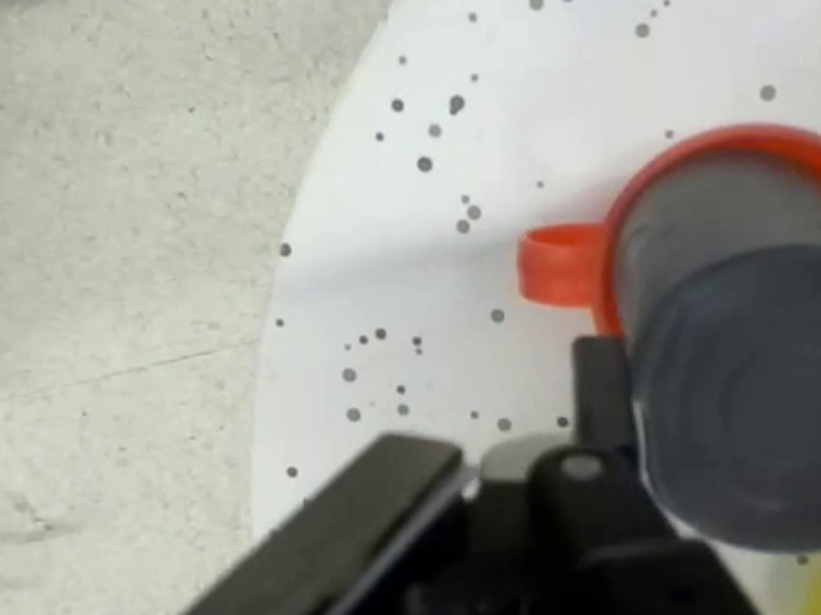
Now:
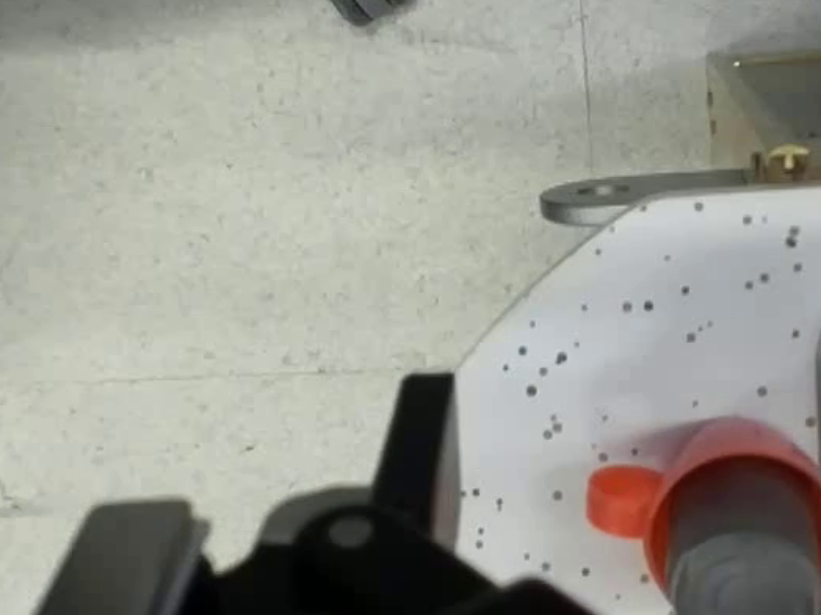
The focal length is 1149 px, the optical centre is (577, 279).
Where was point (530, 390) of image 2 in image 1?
[422, 163]
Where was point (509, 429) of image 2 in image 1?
[406, 228]
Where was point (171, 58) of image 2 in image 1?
[103, 1]
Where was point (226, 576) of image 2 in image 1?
on the gripper
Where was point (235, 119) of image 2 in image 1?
[186, 56]
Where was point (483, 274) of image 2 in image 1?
hidden
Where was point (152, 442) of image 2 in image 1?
[174, 433]
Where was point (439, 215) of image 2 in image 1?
hidden
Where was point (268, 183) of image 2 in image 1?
[236, 122]
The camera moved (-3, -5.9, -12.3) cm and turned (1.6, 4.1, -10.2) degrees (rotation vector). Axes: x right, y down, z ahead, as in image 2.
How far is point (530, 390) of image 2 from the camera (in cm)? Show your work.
In image 1: (422, 163)
Lens distortion: small
Corrected for the turn = (422, 163) rotated by (-1.6, -4.1, 10.2) degrees = (359, 161)
Shift in y = 161 - 390 = -229 px
Pixels from centre = 161 - 279 = -118 px
Depth = (focal length · move down - pixels from centre · move ahead) / shift = (1149 · (-5.9) - (-118) · (-12.3)) / (-229) = (-6779.1 - 1451.4) / (-229) = -8230.5 / (-229) = 35.9 cm
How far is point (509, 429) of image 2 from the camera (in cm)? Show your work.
In image 1: (406, 228)
Lens distortion: small
Corrected for the turn = (406, 228) rotated by (-1.6, -4.1, 10.2) degrees = (331, 222)
Shift in y = 222 - 429 = -207 px
Pixels from centre = 222 - 279 = -57 px
Depth = (focal length · move down - pixels from centre · move ahead) / shift = (1149 · (-5.9) - (-57) · (-12.3)) / (-207) = (-6779.1 - 701.1) / (-207) = -7480.2 / (-207) = 36.1 cm
